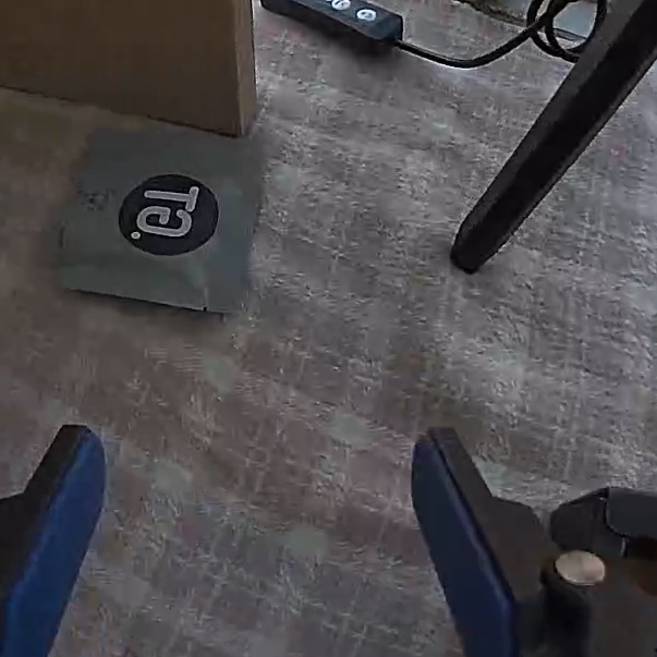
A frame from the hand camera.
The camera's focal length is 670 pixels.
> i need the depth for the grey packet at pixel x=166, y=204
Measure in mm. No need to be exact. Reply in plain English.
250 mm from the camera.
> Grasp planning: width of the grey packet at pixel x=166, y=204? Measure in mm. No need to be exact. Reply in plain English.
Roughly 70 mm.
